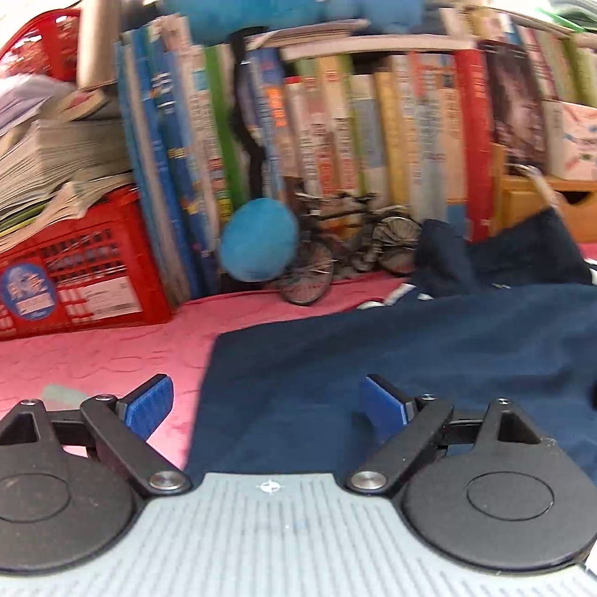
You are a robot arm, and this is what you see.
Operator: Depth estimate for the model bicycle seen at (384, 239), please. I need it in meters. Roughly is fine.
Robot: 0.33 m.
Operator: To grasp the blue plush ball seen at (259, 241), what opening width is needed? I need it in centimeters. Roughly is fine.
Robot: 7 cm.
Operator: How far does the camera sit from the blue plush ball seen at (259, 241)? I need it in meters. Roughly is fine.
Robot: 0.29 m.
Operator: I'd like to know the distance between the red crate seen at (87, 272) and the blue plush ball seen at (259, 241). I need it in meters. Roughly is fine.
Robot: 0.19 m.
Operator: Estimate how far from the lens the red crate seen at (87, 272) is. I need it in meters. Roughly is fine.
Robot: 0.33 m.
